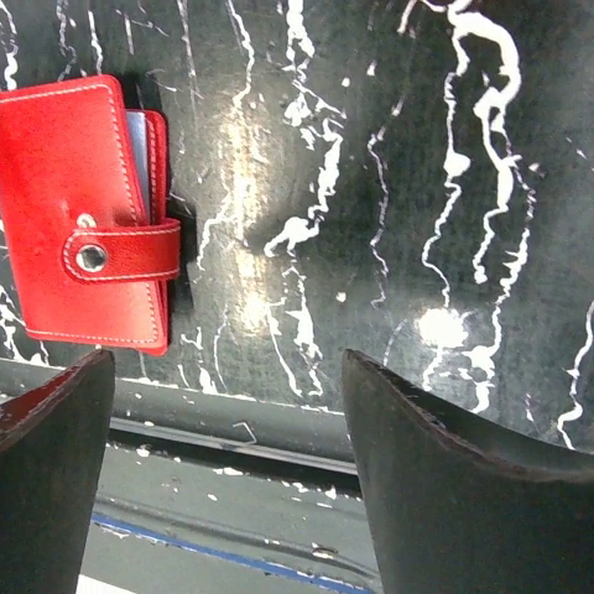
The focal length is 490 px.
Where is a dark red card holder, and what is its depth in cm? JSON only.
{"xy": [94, 265], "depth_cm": 17.7}
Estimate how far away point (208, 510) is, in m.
0.257
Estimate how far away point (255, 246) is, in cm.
18.8
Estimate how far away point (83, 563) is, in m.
0.317
